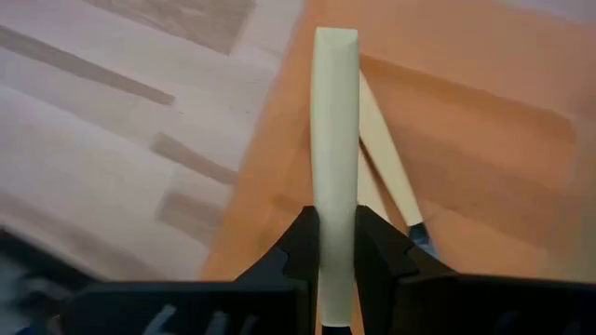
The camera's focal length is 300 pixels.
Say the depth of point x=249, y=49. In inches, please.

8.8

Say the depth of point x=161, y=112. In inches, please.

8.9

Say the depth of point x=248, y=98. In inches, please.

8.6

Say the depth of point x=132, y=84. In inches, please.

9.2

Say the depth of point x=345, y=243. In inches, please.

3.9

